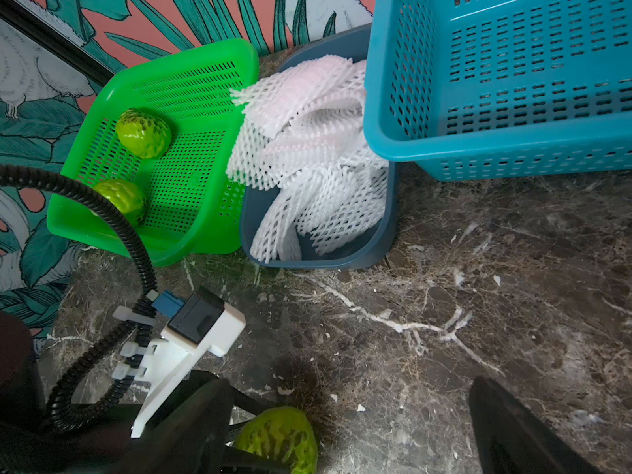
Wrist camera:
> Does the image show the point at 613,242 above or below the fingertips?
In the image, the point at 613,242 is above the fingertips.
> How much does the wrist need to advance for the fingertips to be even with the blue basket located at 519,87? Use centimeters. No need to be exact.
Roughly 24 cm.
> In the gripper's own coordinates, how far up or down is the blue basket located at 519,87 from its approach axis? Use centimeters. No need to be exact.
It's 10 cm up in the gripper's frame.
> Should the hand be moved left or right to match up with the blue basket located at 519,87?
Right, as far as I can tell.
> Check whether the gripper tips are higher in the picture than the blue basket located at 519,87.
No.
